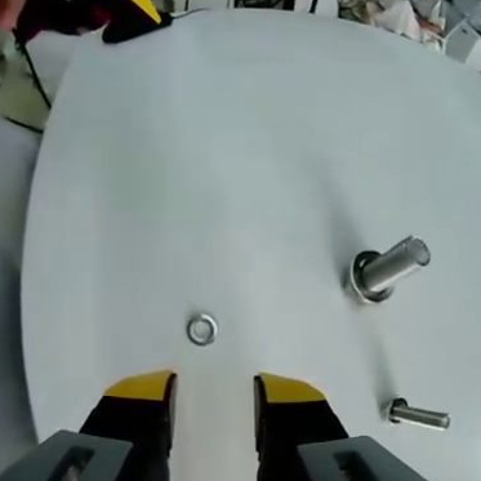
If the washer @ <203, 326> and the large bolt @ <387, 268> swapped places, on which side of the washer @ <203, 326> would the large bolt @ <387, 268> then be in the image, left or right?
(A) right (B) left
B
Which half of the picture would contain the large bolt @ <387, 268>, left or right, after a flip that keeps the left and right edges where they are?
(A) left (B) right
B
